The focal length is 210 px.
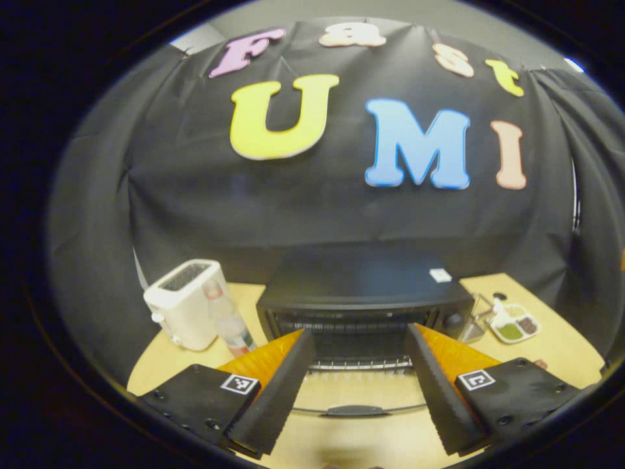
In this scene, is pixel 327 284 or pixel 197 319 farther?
pixel 197 319

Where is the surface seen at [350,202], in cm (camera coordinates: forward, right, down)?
(58.2, 10.7, -10.3)

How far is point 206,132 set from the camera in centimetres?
55.4

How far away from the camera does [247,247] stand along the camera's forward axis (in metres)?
0.671

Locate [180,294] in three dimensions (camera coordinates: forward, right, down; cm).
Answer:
(36.4, -29.2, 13.7)

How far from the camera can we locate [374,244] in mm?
613

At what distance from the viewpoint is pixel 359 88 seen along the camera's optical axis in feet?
1.534

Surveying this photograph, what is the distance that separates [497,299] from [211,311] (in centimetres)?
72.7

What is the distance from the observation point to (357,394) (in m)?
0.252

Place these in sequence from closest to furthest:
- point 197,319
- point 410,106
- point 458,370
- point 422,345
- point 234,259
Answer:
point 458,370, point 422,345, point 197,319, point 410,106, point 234,259

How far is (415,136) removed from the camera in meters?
0.489

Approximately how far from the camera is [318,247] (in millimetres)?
636

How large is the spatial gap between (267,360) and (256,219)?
56.9cm

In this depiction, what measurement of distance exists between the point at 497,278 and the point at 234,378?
858mm

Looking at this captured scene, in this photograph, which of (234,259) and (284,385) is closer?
(284,385)

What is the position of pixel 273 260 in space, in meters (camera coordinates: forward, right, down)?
(0.678, -0.130, 0.097)

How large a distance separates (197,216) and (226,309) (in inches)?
19.10

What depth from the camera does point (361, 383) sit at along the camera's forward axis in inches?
10.89

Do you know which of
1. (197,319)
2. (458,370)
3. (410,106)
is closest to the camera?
(458,370)

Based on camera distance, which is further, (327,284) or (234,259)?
(234,259)

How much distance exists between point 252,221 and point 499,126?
0.936 metres

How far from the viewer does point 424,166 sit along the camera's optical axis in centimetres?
51.7

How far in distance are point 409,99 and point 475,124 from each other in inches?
9.64
